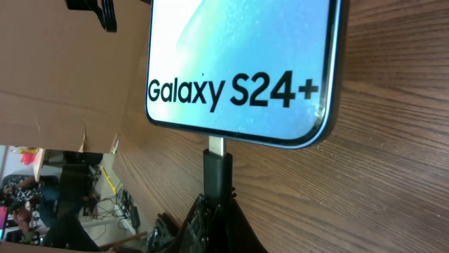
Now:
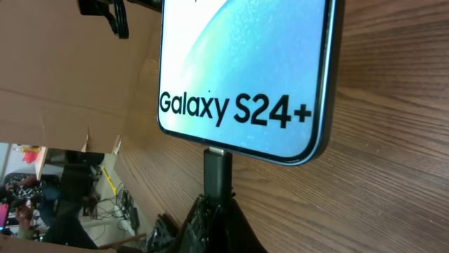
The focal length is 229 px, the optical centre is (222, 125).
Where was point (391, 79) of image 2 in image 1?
[395, 71]
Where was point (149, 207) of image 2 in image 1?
[148, 207]
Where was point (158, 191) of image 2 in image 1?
[157, 190]
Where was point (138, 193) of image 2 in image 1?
[137, 193]
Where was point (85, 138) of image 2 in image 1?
[82, 138]
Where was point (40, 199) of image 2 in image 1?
[39, 200]
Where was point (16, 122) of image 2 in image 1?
[10, 124]
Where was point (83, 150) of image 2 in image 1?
[81, 150]
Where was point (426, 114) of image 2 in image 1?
[432, 106]
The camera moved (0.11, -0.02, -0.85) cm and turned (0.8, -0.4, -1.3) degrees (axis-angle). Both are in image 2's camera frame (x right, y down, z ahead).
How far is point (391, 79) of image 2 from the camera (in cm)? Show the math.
Same point in image 1: (395, 71)
Lens distortion: small
Without the rotation = (395, 71) rotated by (-0.8, 0.4, 1.3) degrees = (398, 78)
Shift in x = 398 - 391 = 7 px, too small to triangulate
Depth ≈ 26.6 cm
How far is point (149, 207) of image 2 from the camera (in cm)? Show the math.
Same point in image 1: (148, 207)
Lens distortion: small
Without the rotation = (148, 207) rotated by (-0.8, 0.4, 1.3) degrees = (148, 209)
Shift in y = 209 - 207 = 2 px, too small to triangulate
Depth ≈ 61.5 cm
